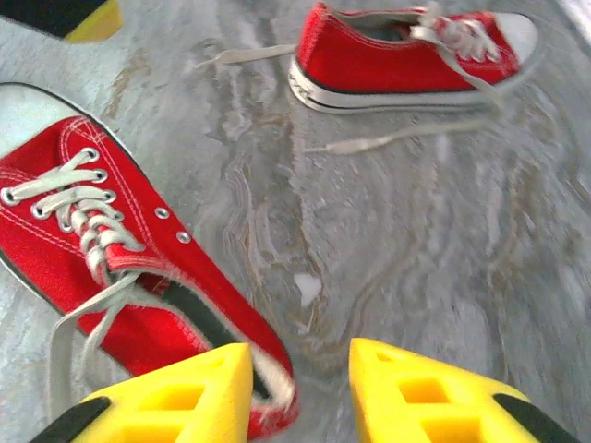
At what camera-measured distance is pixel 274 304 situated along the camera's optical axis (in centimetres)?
23.2

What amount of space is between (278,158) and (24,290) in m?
0.181

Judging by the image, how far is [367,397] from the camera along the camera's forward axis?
2.82 inches

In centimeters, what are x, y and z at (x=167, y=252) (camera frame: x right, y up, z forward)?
(-6.4, -1.5, 17.7)

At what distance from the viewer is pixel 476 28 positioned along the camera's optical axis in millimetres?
317

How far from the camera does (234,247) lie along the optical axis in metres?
0.241

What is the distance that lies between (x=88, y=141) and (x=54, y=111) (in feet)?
0.089

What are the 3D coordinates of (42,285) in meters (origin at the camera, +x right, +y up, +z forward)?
(-0.129, -0.032, 0.182)

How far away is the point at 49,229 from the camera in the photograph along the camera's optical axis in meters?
0.187

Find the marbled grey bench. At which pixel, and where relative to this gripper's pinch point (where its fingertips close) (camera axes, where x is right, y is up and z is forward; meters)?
(444,240), offset (0.113, 0.021, 0.185)

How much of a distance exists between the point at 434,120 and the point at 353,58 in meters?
0.108

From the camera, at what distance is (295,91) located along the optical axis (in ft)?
0.977

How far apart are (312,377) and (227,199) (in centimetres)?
13.0

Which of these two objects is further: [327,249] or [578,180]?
[578,180]

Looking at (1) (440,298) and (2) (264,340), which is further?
(1) (440,298)

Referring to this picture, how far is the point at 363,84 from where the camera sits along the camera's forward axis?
27.8 cm

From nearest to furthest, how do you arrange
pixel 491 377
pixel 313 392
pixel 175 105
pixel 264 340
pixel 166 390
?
pixel 166 390
pixel 264 340
pixel 313 392
pixel 491 377
pixel 175 105

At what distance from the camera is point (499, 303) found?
0.267m
